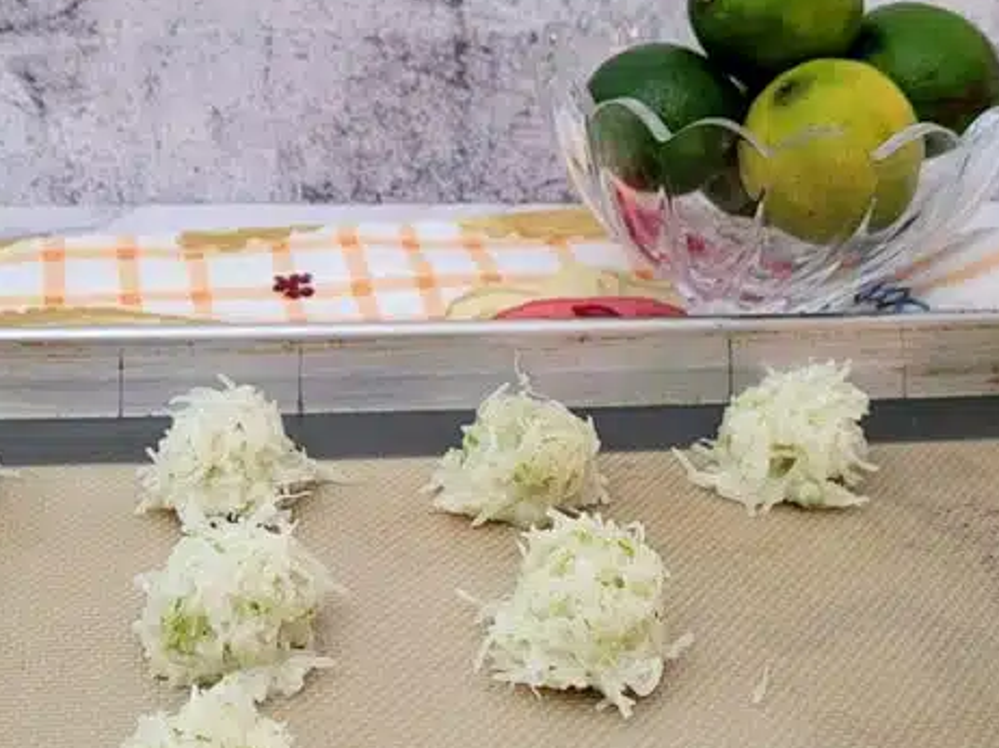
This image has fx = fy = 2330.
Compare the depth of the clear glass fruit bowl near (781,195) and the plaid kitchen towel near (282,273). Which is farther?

The plaid kitchen towel

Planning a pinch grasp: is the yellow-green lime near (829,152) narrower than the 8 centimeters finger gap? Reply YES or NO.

YES

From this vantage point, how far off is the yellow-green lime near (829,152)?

66.7 centimeters

